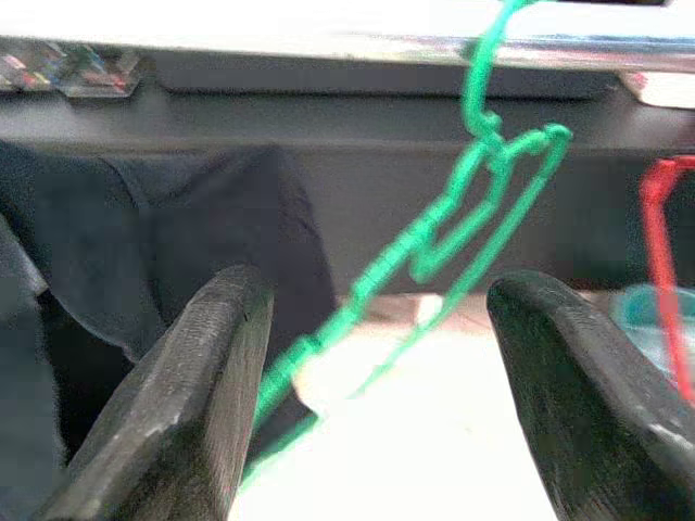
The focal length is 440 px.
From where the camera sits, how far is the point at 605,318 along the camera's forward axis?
0.237ft

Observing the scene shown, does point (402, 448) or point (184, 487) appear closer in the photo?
point (184, 487)

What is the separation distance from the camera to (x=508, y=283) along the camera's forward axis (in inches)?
3.62

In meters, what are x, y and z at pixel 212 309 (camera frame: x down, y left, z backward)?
(0.008, 0.023, -0.071)

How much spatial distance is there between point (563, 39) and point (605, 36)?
0.043ft

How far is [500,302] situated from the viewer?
9.5cm

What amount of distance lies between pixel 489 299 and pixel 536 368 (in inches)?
1.04

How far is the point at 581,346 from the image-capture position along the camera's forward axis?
2.59 inches

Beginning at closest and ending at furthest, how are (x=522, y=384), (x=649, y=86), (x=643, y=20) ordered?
1. (x=522, y=384)
2. (x=643, y=20)
3. (x=649, y=86)

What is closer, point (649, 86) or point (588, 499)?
point (588, 499)

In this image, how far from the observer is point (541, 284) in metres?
0.085

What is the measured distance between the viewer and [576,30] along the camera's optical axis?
0.134 m

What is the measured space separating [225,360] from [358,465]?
36.04 inches

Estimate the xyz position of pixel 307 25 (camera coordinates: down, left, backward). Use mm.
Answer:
(-68, 13, -127)

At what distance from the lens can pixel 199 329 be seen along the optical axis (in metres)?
0.067

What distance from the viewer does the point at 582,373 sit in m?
0.064

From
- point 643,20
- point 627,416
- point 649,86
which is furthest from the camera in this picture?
point 649,86

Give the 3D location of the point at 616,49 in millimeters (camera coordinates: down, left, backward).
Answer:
(-65, -81, -136)

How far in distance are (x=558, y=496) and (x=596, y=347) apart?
1.03 inches

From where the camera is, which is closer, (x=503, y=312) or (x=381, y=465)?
(x=503, y=312)

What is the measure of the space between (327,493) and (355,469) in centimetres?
7.1

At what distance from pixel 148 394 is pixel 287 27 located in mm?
110

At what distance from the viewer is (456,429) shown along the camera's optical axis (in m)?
0.951
